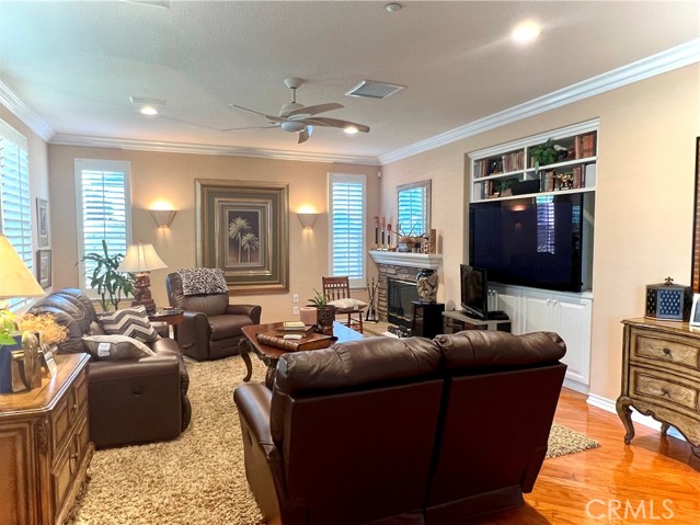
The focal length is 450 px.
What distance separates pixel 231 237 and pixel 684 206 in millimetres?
5457

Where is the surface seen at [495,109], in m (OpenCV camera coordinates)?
(1.51, -1.59, 4.69)

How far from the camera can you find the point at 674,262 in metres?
3.31

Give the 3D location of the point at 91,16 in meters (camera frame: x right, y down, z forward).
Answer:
(-1.54, -1.46, 2.69)

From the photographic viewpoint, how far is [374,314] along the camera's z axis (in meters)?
7.62

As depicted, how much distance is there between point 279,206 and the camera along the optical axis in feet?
23.0

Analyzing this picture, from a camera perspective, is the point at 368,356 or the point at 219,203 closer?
the point at 368,356

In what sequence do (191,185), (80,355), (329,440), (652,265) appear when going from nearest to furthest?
(329,440), (80,355), (652,265), (191,185)

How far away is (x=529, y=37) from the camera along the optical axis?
3.00m

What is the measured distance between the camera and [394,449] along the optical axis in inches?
78.5

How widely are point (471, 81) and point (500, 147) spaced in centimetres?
138

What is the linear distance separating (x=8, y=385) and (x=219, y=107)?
11.0 ft

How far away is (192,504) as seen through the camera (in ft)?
8.02

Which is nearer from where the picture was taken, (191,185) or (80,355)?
(80,355)

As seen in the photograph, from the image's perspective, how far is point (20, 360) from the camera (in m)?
2.06

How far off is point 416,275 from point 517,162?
224cm

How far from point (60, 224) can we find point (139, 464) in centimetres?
433

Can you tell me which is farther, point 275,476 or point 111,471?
point 111,471

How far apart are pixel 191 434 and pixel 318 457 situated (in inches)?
72.5

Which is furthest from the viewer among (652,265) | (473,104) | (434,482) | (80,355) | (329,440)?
(473,104)

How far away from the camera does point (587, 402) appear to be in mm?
4003

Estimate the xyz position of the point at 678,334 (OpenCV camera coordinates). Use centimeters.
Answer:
(210, 46, 290)

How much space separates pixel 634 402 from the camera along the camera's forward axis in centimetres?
318
